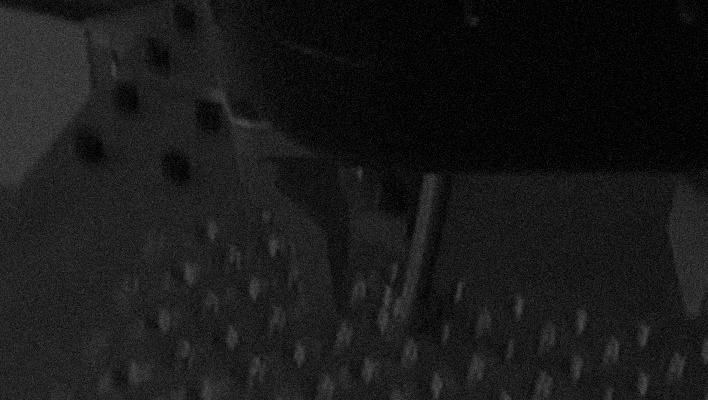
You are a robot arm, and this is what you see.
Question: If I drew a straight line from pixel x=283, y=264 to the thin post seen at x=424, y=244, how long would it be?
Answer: 5.2 cm

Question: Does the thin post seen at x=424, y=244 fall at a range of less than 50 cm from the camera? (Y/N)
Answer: Y

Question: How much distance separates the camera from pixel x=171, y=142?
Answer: 34.8 cm

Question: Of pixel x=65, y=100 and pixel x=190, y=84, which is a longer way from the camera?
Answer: pixel x=65, y=100

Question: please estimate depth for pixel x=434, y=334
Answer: 29.0 cm

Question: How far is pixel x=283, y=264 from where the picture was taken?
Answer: 30.8 cm

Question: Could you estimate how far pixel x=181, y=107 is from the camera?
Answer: 36.5 cm

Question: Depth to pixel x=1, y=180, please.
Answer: 35.1 cm

